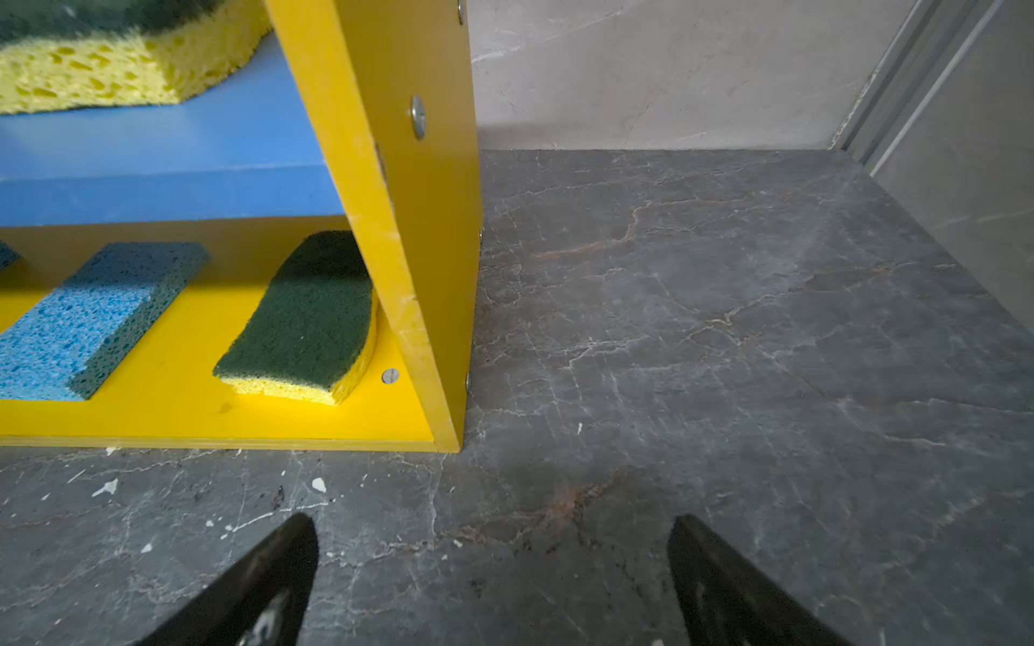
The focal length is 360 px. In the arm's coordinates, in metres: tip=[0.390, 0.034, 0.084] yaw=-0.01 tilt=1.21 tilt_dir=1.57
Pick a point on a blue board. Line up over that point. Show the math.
Blue board: at (221, 155)
Spot straight below the gripper: (498, 586)
Offset right in the picture ≈ -0.061 m
Offset up in the picture ≈ 0.059 m
Picture right, in the arm's axes = (cos(yaw), sin(yaw)) = (cos(-0.01), sin(-0.01)) = (1.000, -0.010)
Picture up, in the arm's axes = (-sin(yaw), cos(yaw)) = (0.010, 1.000)
Move = offset right × picture right + offset up × picture up = -0.061 × (1.000, -0.010) + 0.059 × (0.010, 1.000) = (-0.060, 0.060) m
New position = tip + move = (0.390, 0.034) + (-0.060, 0.060) = (0.330, 0.094) m
Distance to move = √((-0.060)² + 0.060²) = 0.085 m
Lined up before the move (within 0.02 m)? 0.085 ≥ 0.02, so no
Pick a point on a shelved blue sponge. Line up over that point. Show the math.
Shelved blue sponge: at (70, 342)
Spot straight below the gripper: (498, 586)
Offset right in the picture ≈ -0.251 m
Offset up in the picture ≈ 0.114 m
Picture right, in the arm's axes = (cos(yaw), sin(yaw)) = (cos(-0.01), sin(-0.01)) = (1.000, -0.010)
Picture up, in the arm's axes = (-sin(yaw), cos(yaw)) = (0.010, 1.000)
Move = offset right × picture right + offset up × picture up = -0.251 × (1.000, -0.010) + 0.114 × (0.010, 1.000) = (-0.250, 0.117) m
New position = tip + move = (0.390, 0.034) + (-0.250, 0.117) = (0.140, 0.151) m
Distance to move = √((-0.250)² + 0.117²) = 0.276 m
Lined up before the move (within 0.02 m)? 0.276 ≥ 0.02, so no
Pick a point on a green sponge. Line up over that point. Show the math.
Green sponge: at (299, 353)
Spot straight below the gripper: (498, 586)
Offset right in the picture ≈ -0.101 m
Offset up in the picture ≈ 0.092 m
Picture right, in the arm's axes = (cos(yaw), sin(yaw)) = (cos(-0.01), sin(-0.01)) = (1.000, -0.010)
Picture up, in the arm's axes = (-sin(yaw), cos(yaw)) = (0.010, 1.000)
Move = offset right × picture right + offset up × picture up = -0.101 × (1.000, -0.010) + 0.092 × (0.010, 1.000) = (-0.100, 0.093) m
New position = tip + move = (0.390, 0.034) + (-0.100, 0.093) = (0.290, 0.127) m
Distance to move = √((-0.100)² + 0.093²) = 0.137 m
Lined up before the move (within 0.02 m)? 0.137 ≥ 0.02, so no
